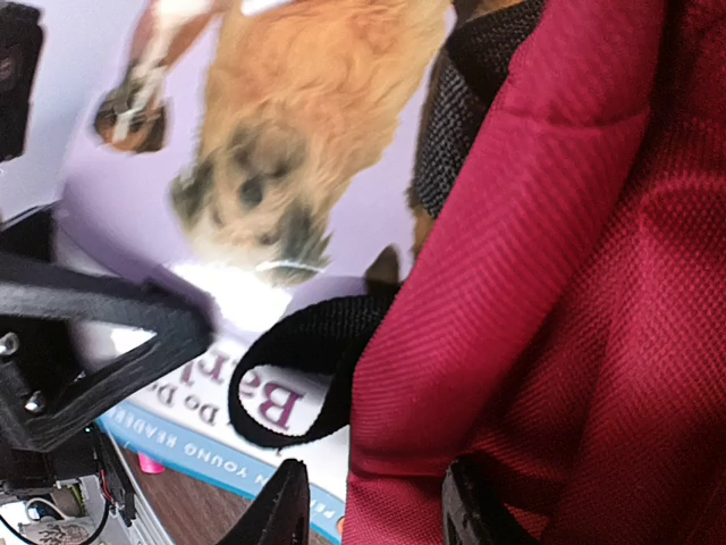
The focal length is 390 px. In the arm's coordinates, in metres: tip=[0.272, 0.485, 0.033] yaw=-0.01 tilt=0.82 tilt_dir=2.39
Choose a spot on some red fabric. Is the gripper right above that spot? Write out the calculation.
Red fabric: at (513, 351)
Where the gripper would land: (374, 476)
Gap right in the image ≈ 0.040 m
Gap up in the image ≈ 0.036 m
Image right, in the arm's axes = (cos(yaw), sin(yaw)) = (cos(-0.01), sin(-0.01)) = (1.000, -0.010)
Image up, in the arm's axes = (-sin(yaw), cos(yaw)) = (0.010, 1.000)
Move = gap right × image right + gap up × image up = 0.040 × (1.000, -0.010) + 0.036 × (0.010, 1.000) = (0.040, 0.036) m
Target = tip + move = (0.272, 0.485) + (0.040, 0.036) = (0.312, 0.521) m
Distance to move = √(0.040² + 0.036²) = 0.054 m
Lined up (within 0.02 m)? 0.054 ≥ 0.02, so no
